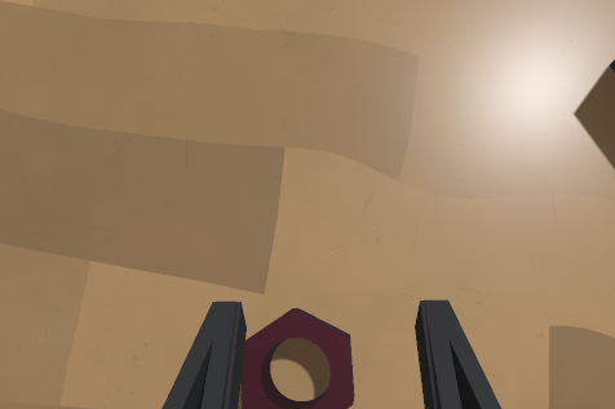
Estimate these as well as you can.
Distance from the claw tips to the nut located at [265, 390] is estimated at 9.7 centimetres.
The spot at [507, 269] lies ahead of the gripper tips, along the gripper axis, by 6.8 centimetres.
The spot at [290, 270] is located 11.1 centimetres from the end effector's fingertips.
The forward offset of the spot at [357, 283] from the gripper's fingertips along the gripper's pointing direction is 6.5 centimetres.
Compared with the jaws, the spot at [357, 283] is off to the right.
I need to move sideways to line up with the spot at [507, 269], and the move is 6.9 centimetres right.
